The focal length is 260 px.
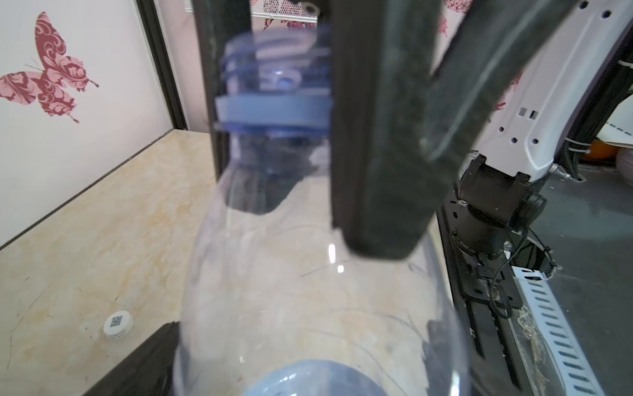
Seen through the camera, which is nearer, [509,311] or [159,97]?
[509,311]

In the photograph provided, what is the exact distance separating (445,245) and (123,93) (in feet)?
2.563

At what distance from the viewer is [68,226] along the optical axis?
0.440 metres

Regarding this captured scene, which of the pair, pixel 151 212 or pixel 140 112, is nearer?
pixel 151 212

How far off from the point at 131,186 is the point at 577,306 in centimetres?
77.6

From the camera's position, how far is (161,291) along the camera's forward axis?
1.178 feet

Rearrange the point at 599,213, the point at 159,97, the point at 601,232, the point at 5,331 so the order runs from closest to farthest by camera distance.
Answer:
the point at 5,331 < the point at 601,232 < the point at 599,213 < the point at 159,97

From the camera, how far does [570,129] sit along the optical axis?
28.0 centimetres

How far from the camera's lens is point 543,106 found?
0.278m

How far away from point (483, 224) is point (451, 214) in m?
0.101

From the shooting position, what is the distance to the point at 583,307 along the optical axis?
0.374 m

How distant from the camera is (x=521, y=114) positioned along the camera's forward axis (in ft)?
0.980

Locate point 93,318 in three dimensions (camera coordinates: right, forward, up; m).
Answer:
(-0.292, 0.325, -0.147)

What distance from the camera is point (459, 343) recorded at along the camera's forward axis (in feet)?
0.278

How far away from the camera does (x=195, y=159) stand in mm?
623

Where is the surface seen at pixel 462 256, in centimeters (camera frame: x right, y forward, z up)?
(22.1, 41.9, -8.3)

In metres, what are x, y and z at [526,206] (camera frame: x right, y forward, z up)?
(0.254, 0.336, -0.009)

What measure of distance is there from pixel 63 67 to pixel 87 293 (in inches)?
17.23

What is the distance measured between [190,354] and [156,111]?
31.75 inches

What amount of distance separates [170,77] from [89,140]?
280 mm

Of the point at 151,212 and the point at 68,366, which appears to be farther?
the point at 151,212

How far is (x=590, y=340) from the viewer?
0.343 metres

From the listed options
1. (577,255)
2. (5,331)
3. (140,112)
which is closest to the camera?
(5,331)
